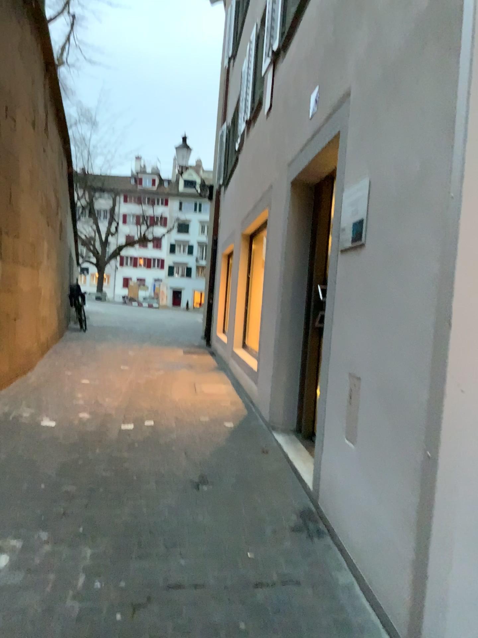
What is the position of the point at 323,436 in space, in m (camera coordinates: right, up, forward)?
(0.46, -0.67, 2.89)

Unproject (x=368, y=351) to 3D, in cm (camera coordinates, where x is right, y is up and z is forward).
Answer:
(56, -17, 231)

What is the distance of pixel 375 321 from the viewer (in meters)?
2.24

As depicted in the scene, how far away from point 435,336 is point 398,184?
0.71 m

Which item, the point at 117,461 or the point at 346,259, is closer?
the point at 346,259

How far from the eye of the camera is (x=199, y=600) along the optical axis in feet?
6.63

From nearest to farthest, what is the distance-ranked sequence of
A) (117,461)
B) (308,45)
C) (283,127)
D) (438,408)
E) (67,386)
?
1. (438,408)
2. (117,461)
3. (308,45)
4. (283,127)
5. (67,386)

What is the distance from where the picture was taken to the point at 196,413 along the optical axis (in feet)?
15.6

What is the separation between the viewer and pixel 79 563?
2268 mm

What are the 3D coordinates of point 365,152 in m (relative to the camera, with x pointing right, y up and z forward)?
(0.60, 0.75, 2.51)

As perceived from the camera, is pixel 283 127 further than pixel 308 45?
Yes

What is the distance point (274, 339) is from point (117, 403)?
1514mm

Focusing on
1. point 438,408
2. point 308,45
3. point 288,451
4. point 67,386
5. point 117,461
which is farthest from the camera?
point 67,386

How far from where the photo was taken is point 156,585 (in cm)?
212

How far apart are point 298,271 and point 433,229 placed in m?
2.58

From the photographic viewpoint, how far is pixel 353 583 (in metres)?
2.19

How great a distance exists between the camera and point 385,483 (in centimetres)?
201

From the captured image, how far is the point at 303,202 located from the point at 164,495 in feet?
8.53

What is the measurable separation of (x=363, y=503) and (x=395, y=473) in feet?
1.17

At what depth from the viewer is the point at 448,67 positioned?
173 cm

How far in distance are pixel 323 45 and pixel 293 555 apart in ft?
9.96

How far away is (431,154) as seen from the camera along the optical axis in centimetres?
183

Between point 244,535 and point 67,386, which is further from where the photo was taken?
point 67,386
